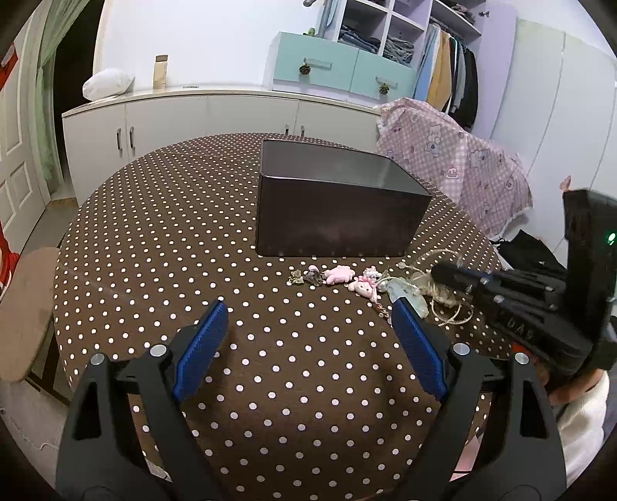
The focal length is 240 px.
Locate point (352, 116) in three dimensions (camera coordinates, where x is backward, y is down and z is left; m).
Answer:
(-0.965, -0.550, -0.190)

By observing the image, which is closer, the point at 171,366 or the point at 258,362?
the point at 171,366

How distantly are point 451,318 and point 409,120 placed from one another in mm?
1012

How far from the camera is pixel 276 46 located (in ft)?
2.60

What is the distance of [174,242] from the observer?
0.17m

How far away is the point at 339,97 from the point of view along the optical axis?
3.246ft

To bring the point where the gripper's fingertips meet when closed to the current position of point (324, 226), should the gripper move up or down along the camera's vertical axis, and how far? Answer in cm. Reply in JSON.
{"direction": "up", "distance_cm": 4.3}

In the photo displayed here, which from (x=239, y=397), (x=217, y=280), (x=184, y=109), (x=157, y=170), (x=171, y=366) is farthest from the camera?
(x=184, y=109)

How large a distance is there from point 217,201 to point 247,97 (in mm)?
787

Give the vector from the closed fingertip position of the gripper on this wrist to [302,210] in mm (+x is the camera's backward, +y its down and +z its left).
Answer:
(-34, -54, 5)

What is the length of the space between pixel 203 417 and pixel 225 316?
0.06 meters

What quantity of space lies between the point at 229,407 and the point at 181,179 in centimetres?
25.7

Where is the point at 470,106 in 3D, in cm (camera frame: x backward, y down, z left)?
(-102.6, -79.0, -96.5)

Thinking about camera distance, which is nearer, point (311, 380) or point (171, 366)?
point (171, 366)

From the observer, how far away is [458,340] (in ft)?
0.48

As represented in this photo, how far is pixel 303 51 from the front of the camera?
0.80m

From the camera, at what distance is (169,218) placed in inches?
7.75

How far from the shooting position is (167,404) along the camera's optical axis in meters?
0.04

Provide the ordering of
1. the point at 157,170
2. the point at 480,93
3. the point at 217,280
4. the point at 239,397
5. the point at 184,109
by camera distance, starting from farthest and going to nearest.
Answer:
the point at 480,93, the point at 184,109, the point at 157,170, the point at 217,280, the point at 239,397

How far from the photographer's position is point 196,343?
0.08 metres

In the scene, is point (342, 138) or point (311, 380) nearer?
point (311, 380)

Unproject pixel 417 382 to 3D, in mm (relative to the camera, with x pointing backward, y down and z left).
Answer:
(-119, 90, -67)

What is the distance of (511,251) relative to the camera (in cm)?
85.4

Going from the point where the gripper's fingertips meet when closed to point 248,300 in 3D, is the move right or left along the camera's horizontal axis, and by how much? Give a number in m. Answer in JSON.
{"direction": "left", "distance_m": 0.040}

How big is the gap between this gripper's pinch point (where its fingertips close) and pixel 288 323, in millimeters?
25

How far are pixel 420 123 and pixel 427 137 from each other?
0.260 ft

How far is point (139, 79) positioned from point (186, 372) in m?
1.58
